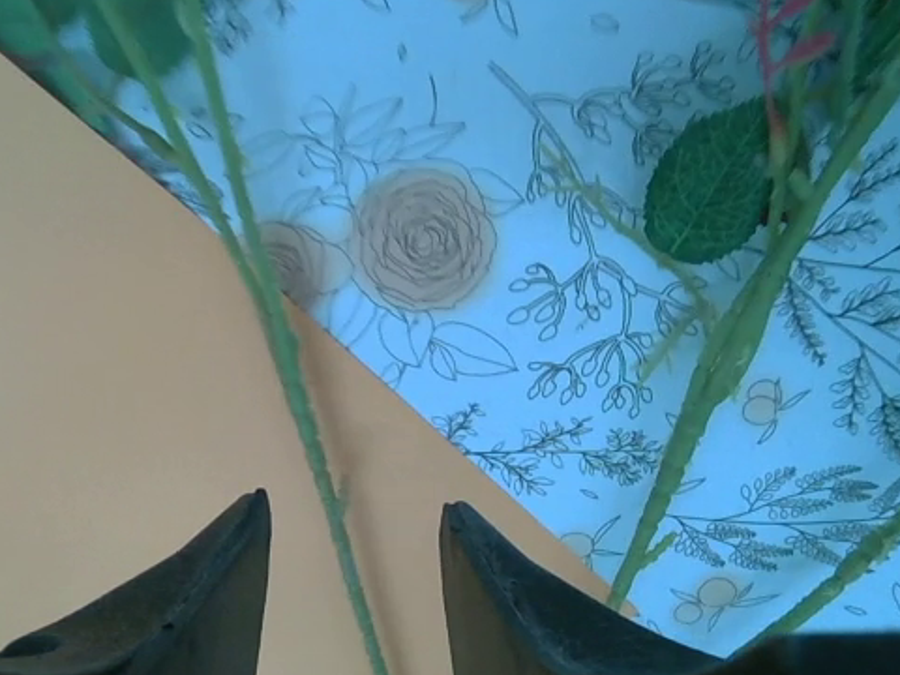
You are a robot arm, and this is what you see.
If this image were displayed mirrored, would the green leaf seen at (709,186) show up on the right or left half? left
If the gripper shifted slightly right, as seen from its camera, would its distance to the green leaf become larger or smaller? smaller
